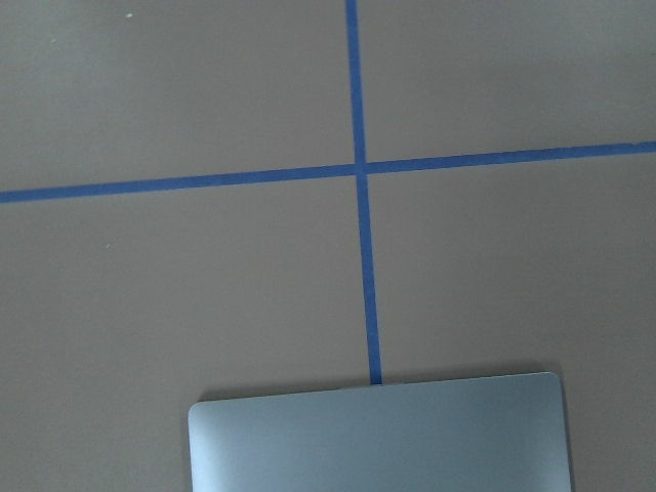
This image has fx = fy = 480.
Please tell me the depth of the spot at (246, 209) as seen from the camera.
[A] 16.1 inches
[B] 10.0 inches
A
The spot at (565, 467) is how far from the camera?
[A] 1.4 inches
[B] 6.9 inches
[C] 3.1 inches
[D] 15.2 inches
D
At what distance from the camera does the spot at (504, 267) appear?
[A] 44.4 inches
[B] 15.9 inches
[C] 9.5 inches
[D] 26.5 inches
B
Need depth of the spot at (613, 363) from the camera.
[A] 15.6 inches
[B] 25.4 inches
A
